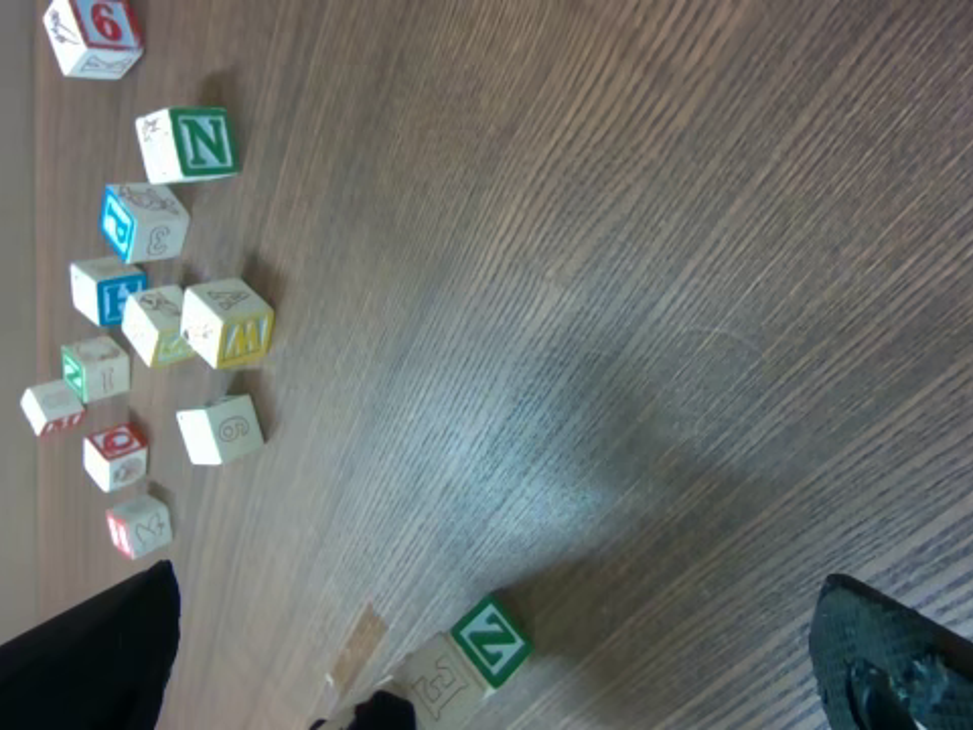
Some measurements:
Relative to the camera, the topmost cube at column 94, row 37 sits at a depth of 315 millimetres.
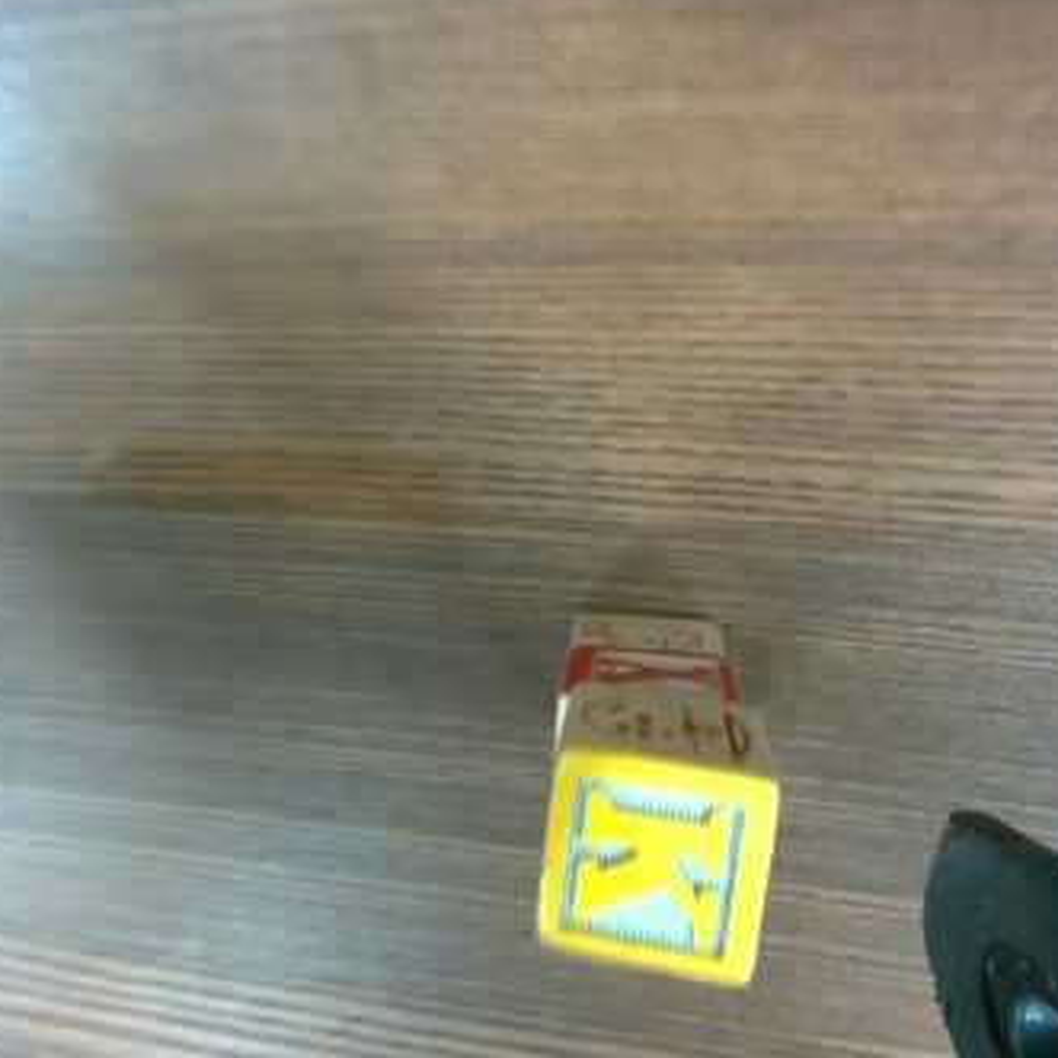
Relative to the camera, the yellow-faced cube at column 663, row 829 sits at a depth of 139 millimetres.
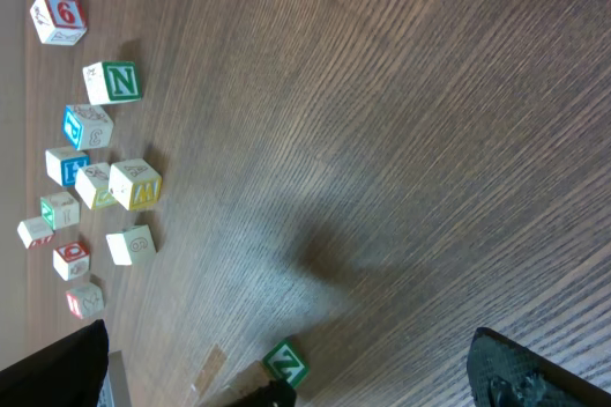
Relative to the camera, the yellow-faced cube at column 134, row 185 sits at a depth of 305 millimetres.
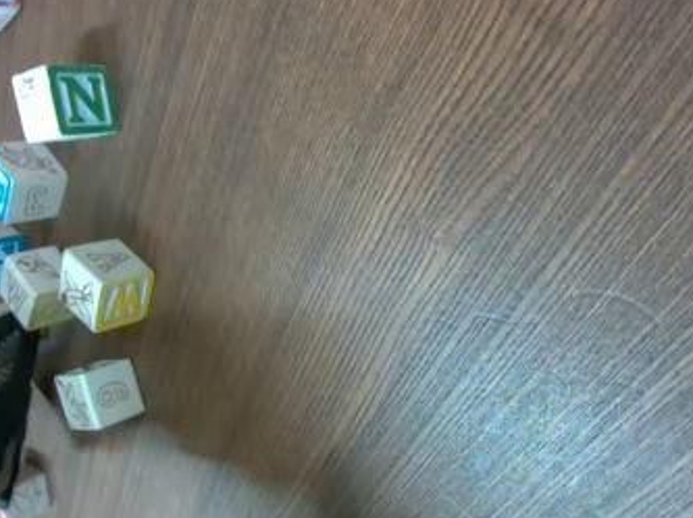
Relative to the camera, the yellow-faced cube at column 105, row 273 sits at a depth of 308 millimetres.
